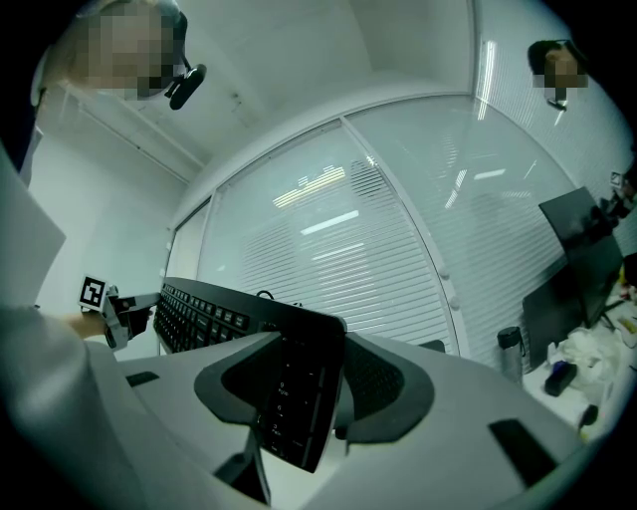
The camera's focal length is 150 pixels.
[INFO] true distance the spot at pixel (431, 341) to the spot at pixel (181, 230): 2.275 metres
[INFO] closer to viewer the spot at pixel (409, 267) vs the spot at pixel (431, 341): The spot at pixel (431, 341)
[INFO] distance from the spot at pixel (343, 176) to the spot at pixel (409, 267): 0.510 metres
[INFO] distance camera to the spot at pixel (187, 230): 1.330 metres
